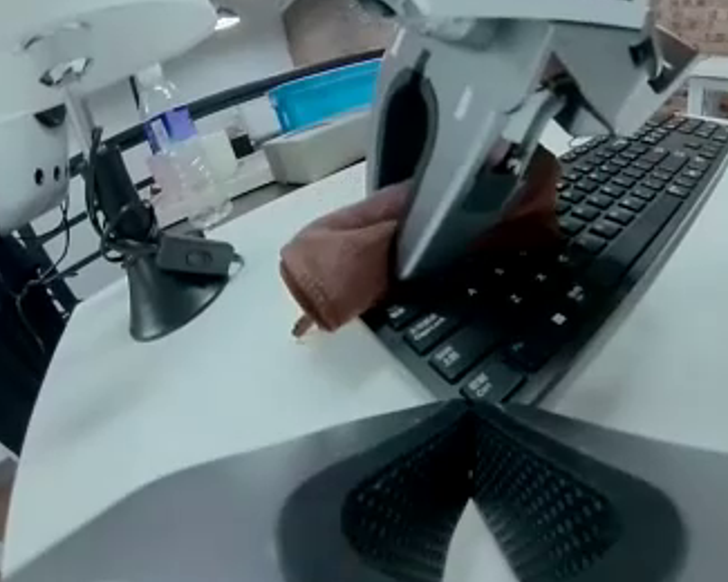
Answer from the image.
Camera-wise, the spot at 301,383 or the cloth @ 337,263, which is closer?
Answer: cloth @ 337,263
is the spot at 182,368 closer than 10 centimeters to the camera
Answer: no
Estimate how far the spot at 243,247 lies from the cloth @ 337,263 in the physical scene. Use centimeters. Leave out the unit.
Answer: 23.9
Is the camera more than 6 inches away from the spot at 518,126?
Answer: no
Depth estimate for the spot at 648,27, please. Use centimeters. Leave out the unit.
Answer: 5.3
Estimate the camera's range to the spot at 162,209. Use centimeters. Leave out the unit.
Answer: 51.0
